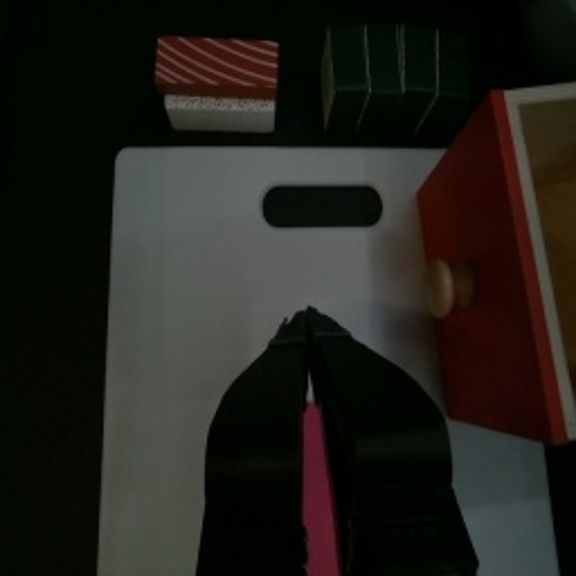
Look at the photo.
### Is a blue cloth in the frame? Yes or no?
no

### Based on this photo, what's the distance between the red-striped toy block at (221, 68) and point (124, 511)? Not visible? Then just say 'N/A'.
204 mm

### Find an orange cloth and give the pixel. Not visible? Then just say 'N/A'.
N/A

### Locate a white cutting board and estimate the distance from the camera (mm). Not visible? Then just say 'N/A'.
(203, 293), 221 mm

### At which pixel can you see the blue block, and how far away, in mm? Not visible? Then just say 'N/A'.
N/A

### Distance of point (520, 185) from the lens?
150 mm

